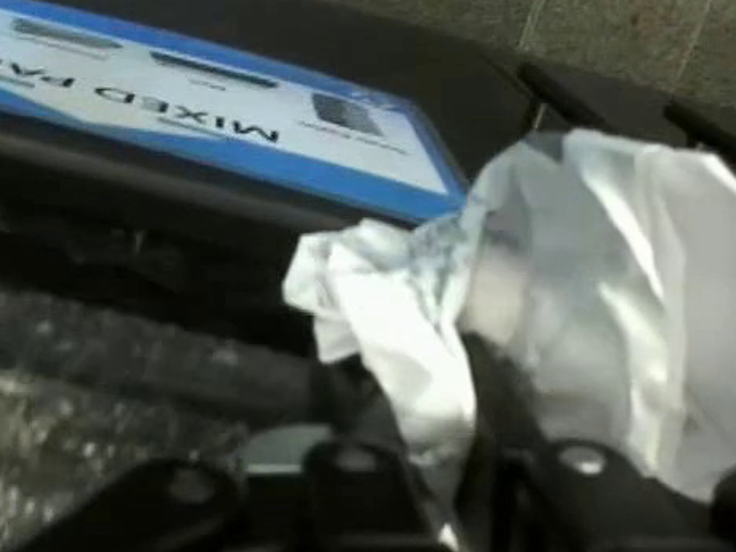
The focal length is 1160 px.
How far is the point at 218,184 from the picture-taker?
36.3 cm

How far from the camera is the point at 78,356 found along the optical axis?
19.2 centimetres

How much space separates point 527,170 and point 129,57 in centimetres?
35.4

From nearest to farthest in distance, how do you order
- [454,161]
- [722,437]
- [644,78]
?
1. [722,437]
2. [454,161]
3. [644,78]

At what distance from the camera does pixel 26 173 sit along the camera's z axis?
0.351m

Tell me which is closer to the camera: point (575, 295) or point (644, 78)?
point (575, 295)

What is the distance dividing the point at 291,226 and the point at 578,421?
0.216 m

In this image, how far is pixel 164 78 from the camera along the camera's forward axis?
1.556 feet

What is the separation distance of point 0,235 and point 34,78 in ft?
0.241

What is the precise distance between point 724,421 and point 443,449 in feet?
0.119

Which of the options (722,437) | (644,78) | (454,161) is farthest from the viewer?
(644,78)

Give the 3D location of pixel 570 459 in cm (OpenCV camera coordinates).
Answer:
(2.2, 2.0, 13.3)

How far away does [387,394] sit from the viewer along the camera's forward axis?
0.489 feet

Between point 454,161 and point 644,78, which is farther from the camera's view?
point 644,78

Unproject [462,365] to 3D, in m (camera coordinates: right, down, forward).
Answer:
(0.012, 0.012, 0.158)

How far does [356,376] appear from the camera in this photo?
154 millimetres

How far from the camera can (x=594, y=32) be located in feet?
3.337

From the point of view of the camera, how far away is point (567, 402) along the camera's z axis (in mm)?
159

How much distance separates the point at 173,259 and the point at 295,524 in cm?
25.6

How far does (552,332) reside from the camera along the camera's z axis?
0.530 feet

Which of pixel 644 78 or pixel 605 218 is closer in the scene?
pixel 605 218

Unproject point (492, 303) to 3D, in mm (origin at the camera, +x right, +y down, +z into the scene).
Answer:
(17, 4, 166)

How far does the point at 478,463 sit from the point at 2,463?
0.085 meters
